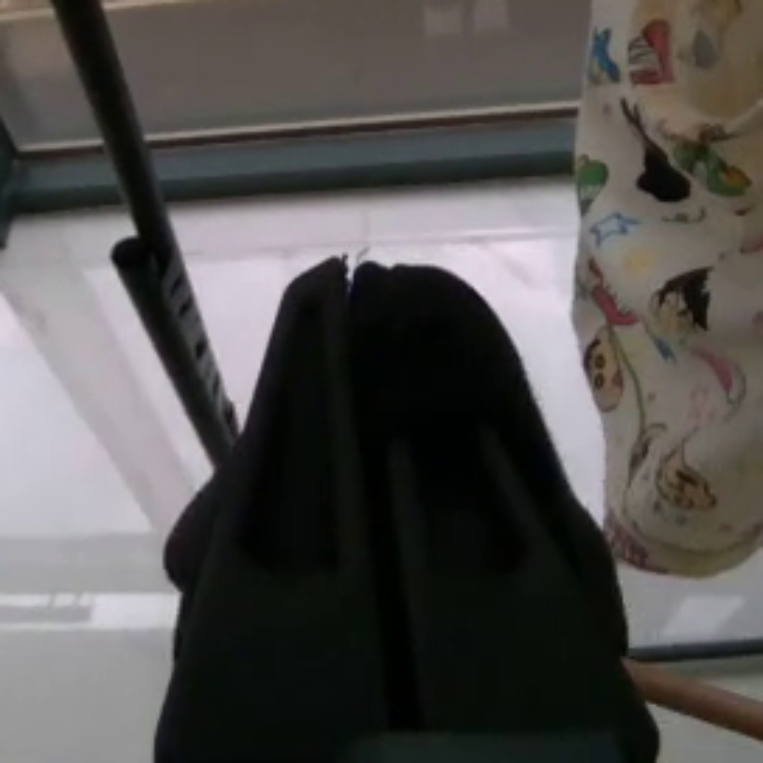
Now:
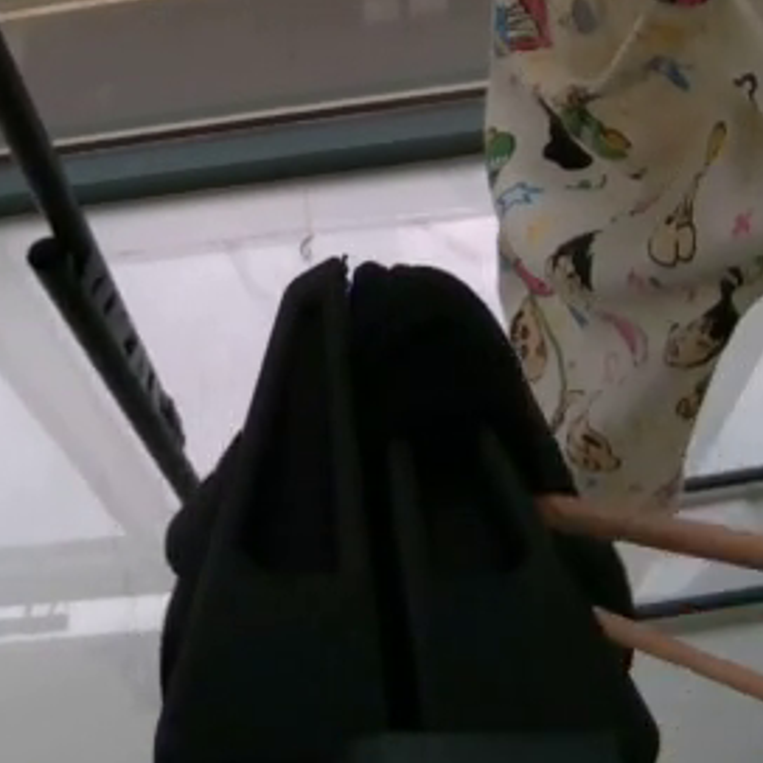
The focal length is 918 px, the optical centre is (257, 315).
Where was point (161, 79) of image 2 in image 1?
[225, 82]
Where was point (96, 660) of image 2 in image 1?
[118, 653]
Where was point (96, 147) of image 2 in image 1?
[159, 146]
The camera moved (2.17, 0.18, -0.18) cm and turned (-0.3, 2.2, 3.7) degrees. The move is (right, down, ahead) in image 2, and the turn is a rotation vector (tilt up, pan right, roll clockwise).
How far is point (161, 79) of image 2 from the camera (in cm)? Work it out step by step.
In image 1: (225, 82)
Lens distortion: small
Corrected for the turn = (225, 82) rotated by (0.3, -2.2, -3.7) degrees = (174, 80)
Disparity in x = 174 - 161 = 13 px
Pixels from centre = 174 - 257 = -83 px
Depth = (focal length * move right - pixels from centre * move ahead) / disparity = (918 * 2.17 - (-83) * (-0.18)) / 13 = (1992.06 - 14.94) / 13 = 1977.12 / 13 = 152.1 cm
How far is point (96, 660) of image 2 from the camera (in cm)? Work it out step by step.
In image 1: (118, 653)
Lens distortion: small
Corrected for the turn = (118, 653) rotated by (0.3, -2.2, -3.7) degrees = (104, 659)
Disparity in x = 104 - 96 = 8 px, too small to triangulate
Depth ≈ 108.7 cm
